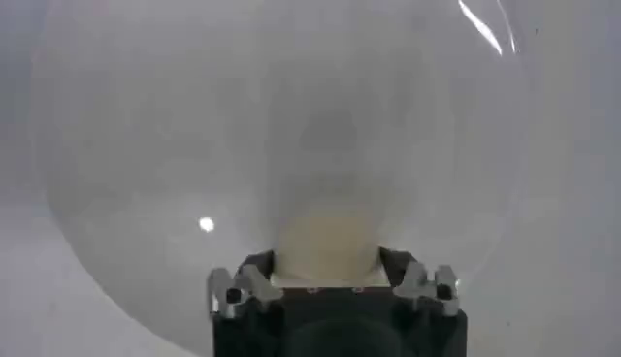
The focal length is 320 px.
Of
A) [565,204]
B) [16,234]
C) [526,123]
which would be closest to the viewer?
[16,234]

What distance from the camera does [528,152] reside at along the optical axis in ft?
0.828

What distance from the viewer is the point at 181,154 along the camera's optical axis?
201 mm

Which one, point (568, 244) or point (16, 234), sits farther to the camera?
point (568, 244)

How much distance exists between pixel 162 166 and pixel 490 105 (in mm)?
230

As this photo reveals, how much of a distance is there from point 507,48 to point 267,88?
0.550ft

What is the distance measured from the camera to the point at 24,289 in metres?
0.201

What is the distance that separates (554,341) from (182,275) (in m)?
0.334

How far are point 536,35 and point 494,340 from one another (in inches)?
10.15

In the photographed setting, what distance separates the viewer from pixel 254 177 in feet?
0.696

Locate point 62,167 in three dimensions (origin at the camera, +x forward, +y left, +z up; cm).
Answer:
(17.9, 14.4, 0.9)

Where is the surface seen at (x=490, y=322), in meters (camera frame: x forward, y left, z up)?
(0.273, -0.155, -0.122)

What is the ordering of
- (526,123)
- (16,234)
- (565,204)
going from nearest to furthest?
(16,234) → (526,123) → (565,204)

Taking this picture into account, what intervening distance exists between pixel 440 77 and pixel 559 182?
0.476 ft

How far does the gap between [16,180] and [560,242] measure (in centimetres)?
40.8

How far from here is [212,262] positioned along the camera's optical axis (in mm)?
215

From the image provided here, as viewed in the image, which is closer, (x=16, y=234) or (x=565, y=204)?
(x=16, y=234)

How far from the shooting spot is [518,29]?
23.5 centimetres

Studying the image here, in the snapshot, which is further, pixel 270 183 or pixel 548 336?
pixel 548 336

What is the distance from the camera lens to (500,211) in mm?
245

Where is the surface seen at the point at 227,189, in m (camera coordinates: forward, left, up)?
(0.210, 0.057, -0.004)

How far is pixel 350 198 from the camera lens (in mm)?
227

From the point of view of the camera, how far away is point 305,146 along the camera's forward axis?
21.6 centimetres
